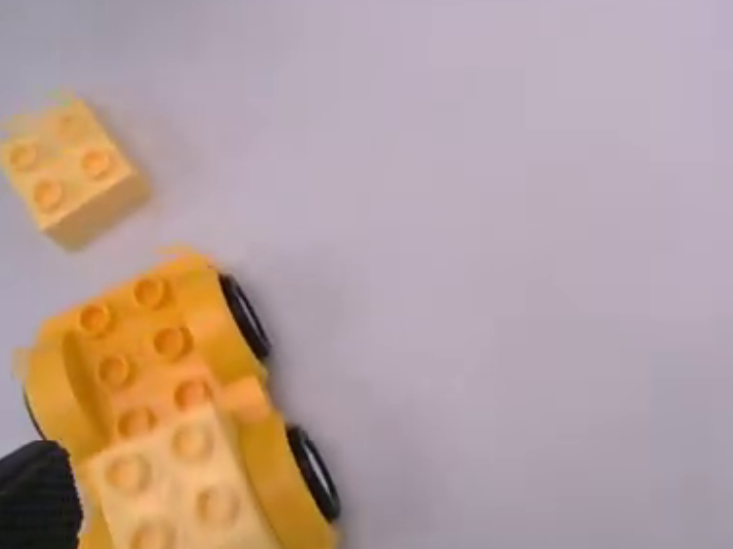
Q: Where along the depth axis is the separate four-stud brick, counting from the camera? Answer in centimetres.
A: About 23.0 centimetres.
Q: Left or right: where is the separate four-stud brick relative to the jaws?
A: Left.
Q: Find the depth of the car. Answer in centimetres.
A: About 20.3 centimetres.
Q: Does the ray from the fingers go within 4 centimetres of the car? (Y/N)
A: N.
